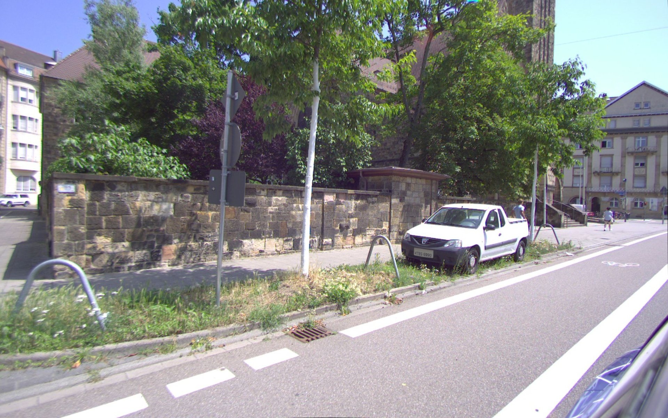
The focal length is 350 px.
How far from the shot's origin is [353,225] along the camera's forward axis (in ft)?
36.2

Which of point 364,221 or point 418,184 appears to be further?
point 418,184

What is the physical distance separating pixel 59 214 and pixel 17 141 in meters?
53.3

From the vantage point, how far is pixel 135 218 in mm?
6960

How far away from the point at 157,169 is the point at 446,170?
1160 cm

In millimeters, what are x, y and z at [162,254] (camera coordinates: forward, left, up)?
(7345, 3542, -1014)

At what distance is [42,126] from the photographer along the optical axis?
952 inches

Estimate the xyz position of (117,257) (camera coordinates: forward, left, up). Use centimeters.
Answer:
(680, 417, -100)

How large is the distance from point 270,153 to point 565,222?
23611 millimetres

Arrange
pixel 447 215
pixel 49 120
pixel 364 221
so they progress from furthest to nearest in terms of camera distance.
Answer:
pixel 49 120 → pixel 364 221 → pixel 447 215

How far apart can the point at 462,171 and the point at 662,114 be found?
6969cm

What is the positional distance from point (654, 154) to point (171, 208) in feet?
272

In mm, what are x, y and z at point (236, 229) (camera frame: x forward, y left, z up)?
(8332, 2256, -566)

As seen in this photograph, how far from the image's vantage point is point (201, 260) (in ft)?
25.8

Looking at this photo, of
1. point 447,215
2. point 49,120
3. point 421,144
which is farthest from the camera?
point 49,120

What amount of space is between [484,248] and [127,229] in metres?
7.71

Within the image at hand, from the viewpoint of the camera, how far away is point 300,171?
39.9 ft

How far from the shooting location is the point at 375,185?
12740 mm

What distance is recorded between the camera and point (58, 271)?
244 inches

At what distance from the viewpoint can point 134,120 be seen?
1598 cm

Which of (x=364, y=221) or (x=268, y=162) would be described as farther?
(x=268, y=162)

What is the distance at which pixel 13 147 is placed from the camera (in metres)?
44.8
